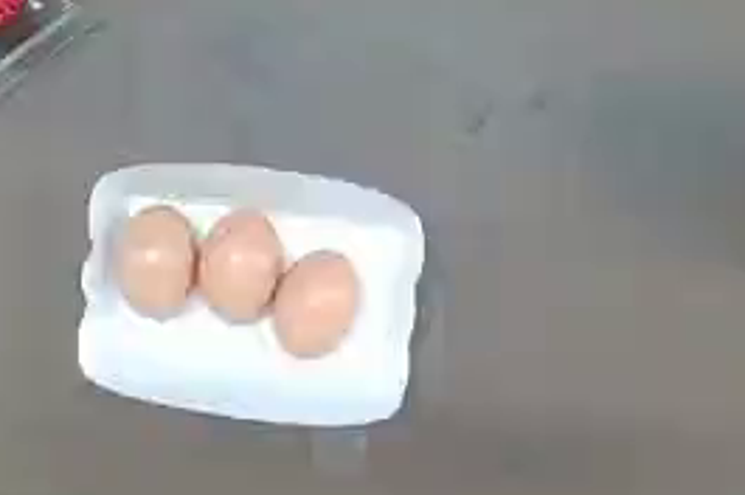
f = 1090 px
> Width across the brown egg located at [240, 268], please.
About 43 mm.
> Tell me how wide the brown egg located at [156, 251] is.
Approximately 41 mm.
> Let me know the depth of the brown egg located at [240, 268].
Estimated at 545 mm.
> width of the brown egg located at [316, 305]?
Maybe 53 mm.
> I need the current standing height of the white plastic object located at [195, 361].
I'd say 27 mm.
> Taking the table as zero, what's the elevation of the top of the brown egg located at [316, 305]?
Its top is 38 mm up.
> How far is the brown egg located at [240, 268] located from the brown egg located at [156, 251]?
Estimated: 43 mm.
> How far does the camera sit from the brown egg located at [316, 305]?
Estimated at 549 mm.
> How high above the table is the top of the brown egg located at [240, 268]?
It reaches 38 mm.
